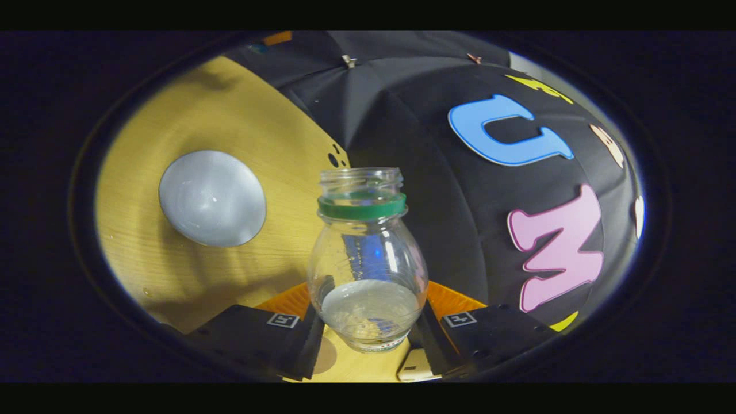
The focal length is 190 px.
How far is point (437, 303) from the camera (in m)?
0.10
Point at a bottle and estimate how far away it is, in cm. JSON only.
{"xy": [366, 272], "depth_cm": 8.4}
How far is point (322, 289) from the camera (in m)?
0.09
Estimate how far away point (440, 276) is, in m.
0.47
